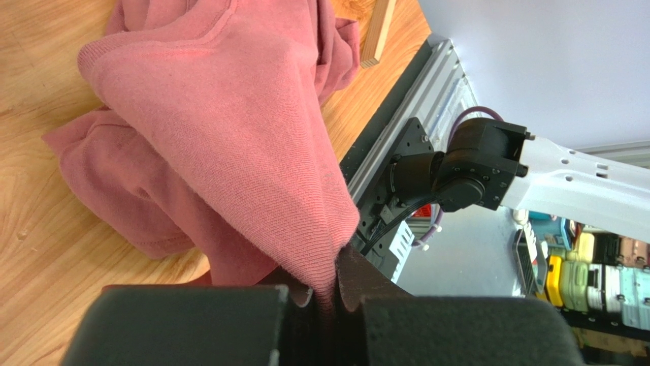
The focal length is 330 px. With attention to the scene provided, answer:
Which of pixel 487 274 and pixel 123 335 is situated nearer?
pixel 123 335

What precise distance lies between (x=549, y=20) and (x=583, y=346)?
159.34 inches

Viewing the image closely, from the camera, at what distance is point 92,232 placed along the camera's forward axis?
0.205 meters

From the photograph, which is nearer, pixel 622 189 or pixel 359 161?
pixel 622 189

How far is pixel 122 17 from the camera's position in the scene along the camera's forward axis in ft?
0.719

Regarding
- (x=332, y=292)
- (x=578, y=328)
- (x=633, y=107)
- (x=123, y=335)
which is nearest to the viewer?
(x=123, y=335)

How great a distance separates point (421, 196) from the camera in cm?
38.7

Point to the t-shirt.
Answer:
(228, 114)

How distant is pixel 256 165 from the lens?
0.345 ft

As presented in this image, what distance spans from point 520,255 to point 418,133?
0.456m

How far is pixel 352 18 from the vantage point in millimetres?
396

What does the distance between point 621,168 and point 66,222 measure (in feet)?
1.420

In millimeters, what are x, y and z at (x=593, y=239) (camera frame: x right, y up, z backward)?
(2820, -570, -3476)

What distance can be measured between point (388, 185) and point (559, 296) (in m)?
3.923

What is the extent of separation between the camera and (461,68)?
23.95 inches

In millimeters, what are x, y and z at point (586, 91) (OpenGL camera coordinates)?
(418, 153, -529)

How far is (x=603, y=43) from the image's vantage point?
1.555ft

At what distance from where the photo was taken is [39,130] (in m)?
0.191
